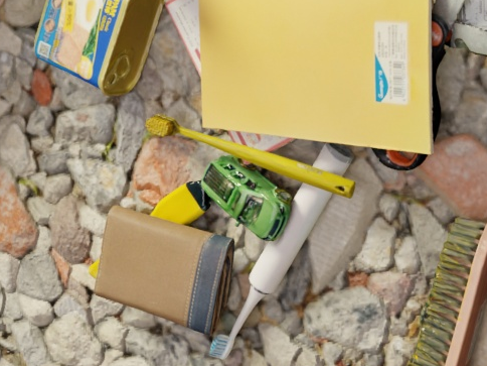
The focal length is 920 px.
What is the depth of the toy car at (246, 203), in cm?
77.1
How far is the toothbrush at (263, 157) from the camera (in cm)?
75.8
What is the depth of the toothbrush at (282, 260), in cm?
77.7
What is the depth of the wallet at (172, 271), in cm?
80.1
